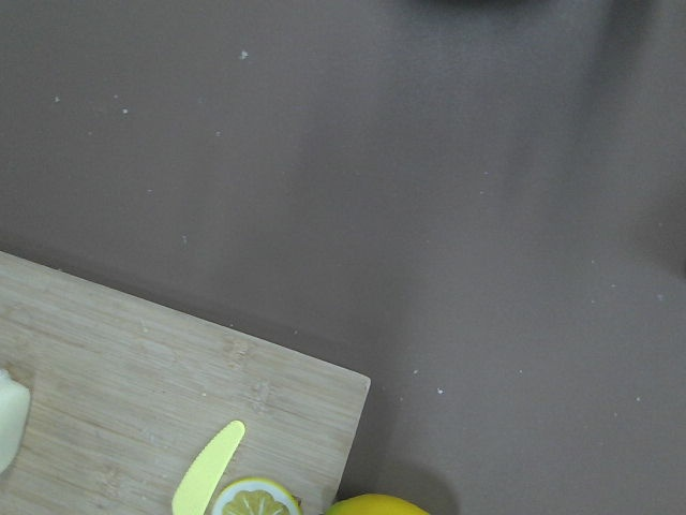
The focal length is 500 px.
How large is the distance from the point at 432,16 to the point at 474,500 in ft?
1.004

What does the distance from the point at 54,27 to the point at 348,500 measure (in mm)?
368

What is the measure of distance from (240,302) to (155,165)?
0.354 ft

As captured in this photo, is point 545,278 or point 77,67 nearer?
point 545,278

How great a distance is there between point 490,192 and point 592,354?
11.7cm

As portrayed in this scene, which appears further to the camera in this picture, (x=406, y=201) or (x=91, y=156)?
(x=91, y=156)

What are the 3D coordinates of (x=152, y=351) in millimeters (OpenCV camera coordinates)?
(-124, 62, 322)

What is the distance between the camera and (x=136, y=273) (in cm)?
33.8

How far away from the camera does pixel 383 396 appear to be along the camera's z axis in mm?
321

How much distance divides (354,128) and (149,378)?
0.209 meters

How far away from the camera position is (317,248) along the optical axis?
32.2cm

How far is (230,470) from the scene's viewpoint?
31.8cm

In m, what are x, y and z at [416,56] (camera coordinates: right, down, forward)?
(0.045, -0.124, 0.308)

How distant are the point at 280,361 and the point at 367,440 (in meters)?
0.078

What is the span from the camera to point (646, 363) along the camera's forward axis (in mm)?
300

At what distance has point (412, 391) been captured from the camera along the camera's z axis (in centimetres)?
31.9

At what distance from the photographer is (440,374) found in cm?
31.6

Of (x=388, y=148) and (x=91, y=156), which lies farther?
(x=91, y=156)

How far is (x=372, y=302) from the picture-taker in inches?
12.57

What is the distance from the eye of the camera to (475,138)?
306 mm

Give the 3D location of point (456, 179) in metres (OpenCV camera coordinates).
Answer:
(0.070, -0.047, 0.309)
